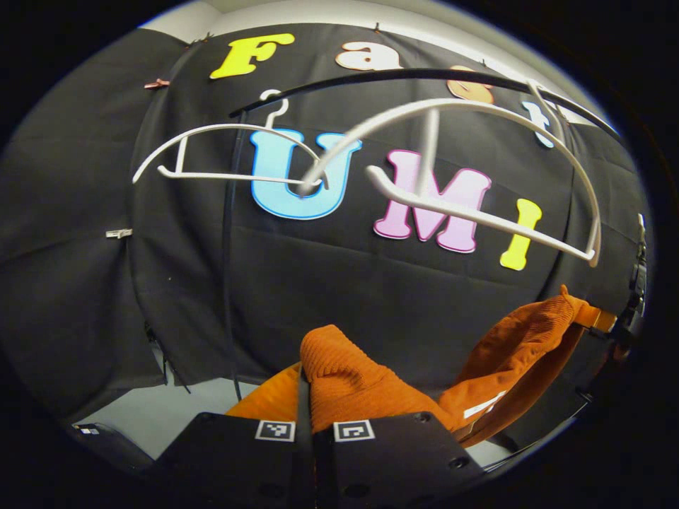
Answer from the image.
The camera is separated from the black upright pole @ (226, 268) by 448 millimeters.
From where the picture was taken, pixel (504, 296) is about 671 millimeters away.
The photo places the orange ribbed garment @ (358, 382) at a depth of 95 millimeters.
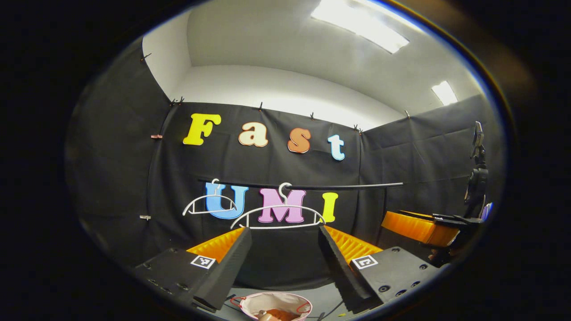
The camera is separated from the black rail @ (339, 187) by 426 millimeters.
From where the picture was taken, pixel (239, 171) is about 995 millimeters away.
The photo places pixel (270, 177) at a depth of 1035 millimeters.
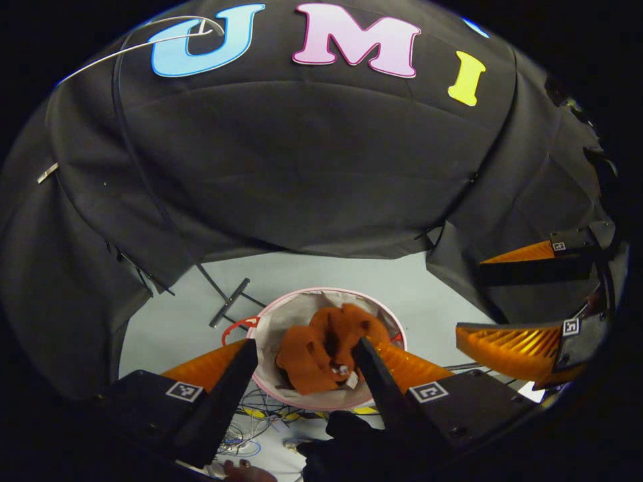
The camera is separated from pixel (138, 332) by 780 millimeters.
From where the picture was taken, pixel (265, 304) is about 975 millimeters away.
The photo places pixel (309, 186) at a depth of 703 millimeters.
